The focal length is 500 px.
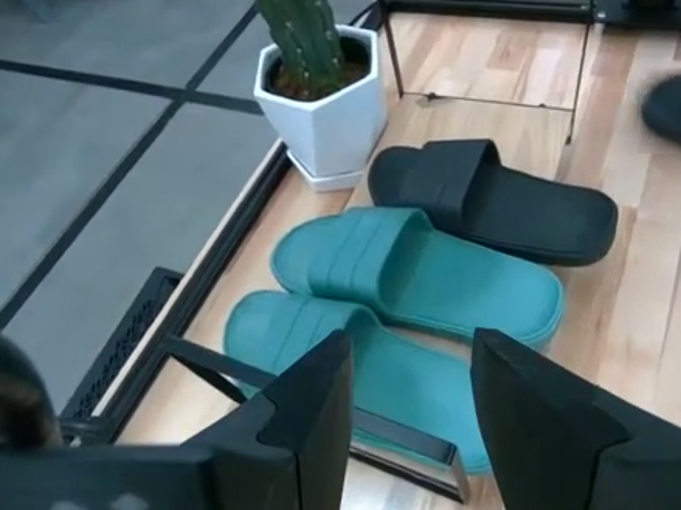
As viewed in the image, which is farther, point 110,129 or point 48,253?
point 110,129

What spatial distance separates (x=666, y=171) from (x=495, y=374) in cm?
54.0

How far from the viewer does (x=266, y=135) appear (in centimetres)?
196.4

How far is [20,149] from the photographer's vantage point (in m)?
2.297

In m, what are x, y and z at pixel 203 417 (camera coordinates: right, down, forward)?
(-0.132, 0.158, 0.491)

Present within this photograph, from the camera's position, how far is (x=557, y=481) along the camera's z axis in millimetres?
67

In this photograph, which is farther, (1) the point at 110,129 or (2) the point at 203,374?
(1) the point at 110,129

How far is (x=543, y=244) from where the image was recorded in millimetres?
420

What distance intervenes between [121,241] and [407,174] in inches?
62.32

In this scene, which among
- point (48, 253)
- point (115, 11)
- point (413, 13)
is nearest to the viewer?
point (413, 13)

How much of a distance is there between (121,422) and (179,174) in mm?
1570

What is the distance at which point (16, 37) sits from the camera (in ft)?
9.533

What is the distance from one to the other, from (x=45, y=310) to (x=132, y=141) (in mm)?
786

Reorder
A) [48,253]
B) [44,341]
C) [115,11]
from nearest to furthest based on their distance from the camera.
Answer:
1. [44,341]
2. [48,253]
3. [115,11]

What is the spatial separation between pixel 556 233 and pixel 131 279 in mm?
1569

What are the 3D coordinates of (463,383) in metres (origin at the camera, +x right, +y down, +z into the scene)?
(0.093, 0.097, 0.373)

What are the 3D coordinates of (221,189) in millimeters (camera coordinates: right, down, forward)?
(-430, -235, 1855)

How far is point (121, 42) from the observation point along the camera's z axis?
2607 millimetres

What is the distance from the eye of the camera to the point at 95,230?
1.889 m

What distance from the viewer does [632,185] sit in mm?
512

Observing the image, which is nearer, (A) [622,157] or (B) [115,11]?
(A) [622,157]

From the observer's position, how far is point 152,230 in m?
1.819

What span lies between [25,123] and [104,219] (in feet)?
2.942
